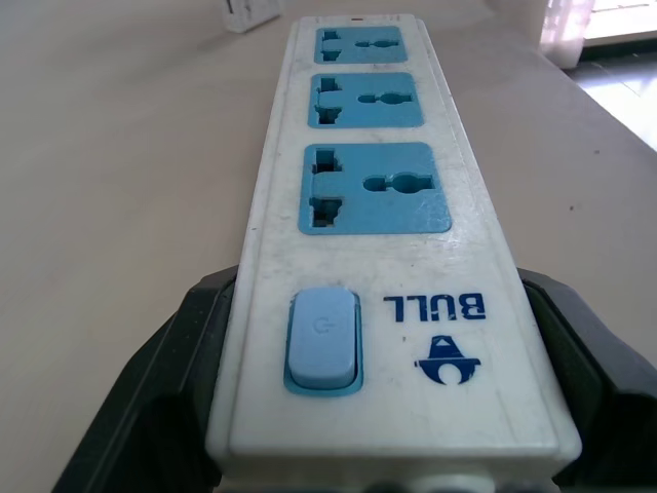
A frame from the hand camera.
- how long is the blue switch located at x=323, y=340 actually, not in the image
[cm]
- 1.8cm
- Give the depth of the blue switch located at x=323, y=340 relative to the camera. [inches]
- 2.5in
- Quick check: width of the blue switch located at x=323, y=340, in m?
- 0.012m
